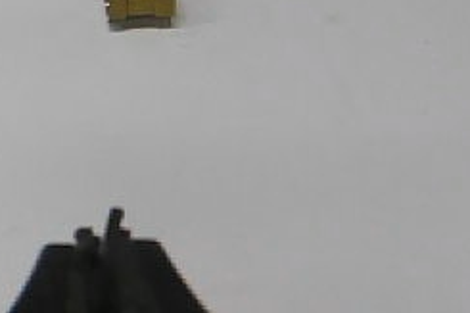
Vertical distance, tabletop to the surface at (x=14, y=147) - 0.0 centimetres.
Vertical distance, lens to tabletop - 33.4 centimetres.
